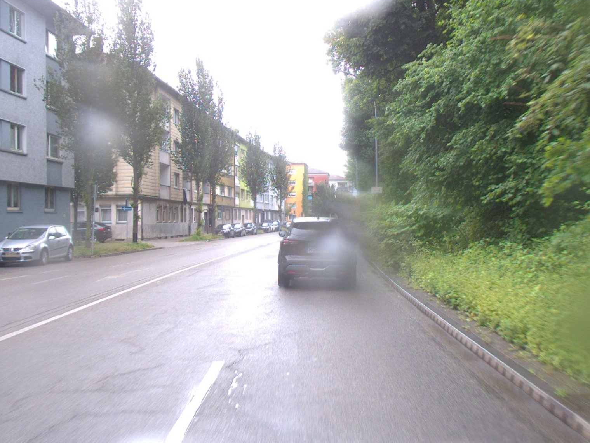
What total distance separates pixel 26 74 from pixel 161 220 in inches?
995

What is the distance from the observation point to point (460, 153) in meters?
14.2

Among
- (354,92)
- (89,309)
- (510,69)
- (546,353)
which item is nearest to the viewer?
(546,353)

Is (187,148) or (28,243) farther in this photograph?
(187,148)

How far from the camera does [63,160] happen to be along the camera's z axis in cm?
3064

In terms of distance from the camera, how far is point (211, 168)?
2333 inches

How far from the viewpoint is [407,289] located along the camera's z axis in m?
13.1

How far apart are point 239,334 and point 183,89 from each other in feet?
157

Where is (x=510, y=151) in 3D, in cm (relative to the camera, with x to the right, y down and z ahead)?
(467, -144, 1335)

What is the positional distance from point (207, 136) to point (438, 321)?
45.9 metres

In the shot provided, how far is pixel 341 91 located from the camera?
4599 cm

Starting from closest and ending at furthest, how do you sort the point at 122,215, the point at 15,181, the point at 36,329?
the point at 36,329 → the point at 15,181 → the point at 122,215

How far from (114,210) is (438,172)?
39.9 meters

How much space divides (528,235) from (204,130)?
137 ft

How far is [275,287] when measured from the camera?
14.4 metres

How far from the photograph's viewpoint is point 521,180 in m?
12.9

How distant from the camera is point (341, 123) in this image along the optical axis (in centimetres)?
4706

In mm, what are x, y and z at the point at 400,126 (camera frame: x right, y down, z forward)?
(2679, -2299, 15758)

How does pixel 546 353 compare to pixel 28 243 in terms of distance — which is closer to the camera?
pixel 546 353

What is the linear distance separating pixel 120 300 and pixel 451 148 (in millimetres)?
8919

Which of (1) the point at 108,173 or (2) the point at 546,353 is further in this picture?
(1) the point at 108,173

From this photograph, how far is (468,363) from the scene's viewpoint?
691cm

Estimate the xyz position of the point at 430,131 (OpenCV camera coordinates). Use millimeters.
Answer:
(3287, -2072, 15053)
